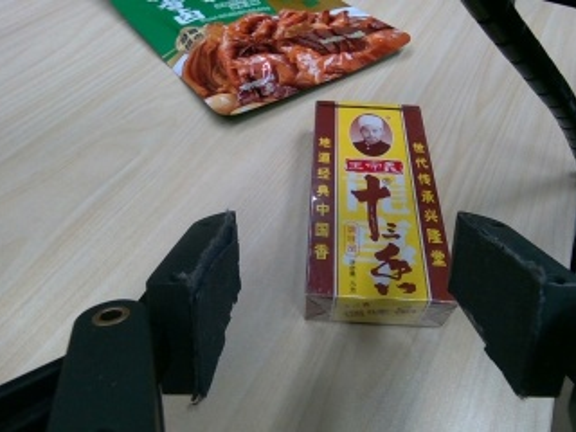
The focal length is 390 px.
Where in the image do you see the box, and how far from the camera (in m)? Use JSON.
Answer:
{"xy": [378, 215], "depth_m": 0.168}

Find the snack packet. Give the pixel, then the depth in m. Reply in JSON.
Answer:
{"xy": [278, 40], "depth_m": 0.279}

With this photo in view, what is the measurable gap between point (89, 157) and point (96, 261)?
71mm

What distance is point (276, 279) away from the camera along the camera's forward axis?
0.580ft

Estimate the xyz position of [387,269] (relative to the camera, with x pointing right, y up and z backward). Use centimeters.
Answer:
(3.9, -2.1, -15.2)

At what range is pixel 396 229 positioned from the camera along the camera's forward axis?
0.16 meters

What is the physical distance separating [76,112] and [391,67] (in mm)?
212

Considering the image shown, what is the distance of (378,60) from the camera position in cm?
28.4

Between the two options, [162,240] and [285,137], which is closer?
[162,240]

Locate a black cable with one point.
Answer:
(549,92)

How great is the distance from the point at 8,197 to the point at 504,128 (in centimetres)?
28.5

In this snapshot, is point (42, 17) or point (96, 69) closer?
point (96, 69)

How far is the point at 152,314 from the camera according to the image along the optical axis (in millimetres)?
71

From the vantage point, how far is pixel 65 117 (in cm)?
24.5

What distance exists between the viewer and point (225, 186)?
21.1cm

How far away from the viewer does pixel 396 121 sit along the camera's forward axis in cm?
20.5

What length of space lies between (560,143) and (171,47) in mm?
267

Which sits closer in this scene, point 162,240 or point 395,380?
point 395,380

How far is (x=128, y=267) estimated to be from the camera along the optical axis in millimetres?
182

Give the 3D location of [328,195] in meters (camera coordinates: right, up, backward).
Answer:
(0.018, 0.009, -0.175)
